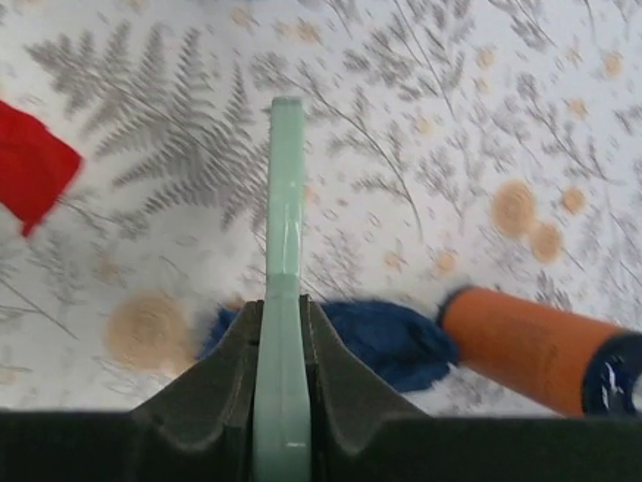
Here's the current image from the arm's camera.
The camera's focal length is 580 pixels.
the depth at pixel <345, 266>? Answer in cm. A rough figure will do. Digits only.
37
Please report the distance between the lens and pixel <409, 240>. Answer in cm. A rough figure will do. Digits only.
39
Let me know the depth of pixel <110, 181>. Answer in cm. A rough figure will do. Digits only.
31
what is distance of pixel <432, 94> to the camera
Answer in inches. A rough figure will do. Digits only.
15
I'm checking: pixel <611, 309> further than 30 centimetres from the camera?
yes
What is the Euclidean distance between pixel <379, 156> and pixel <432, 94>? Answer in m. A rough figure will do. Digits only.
0.06
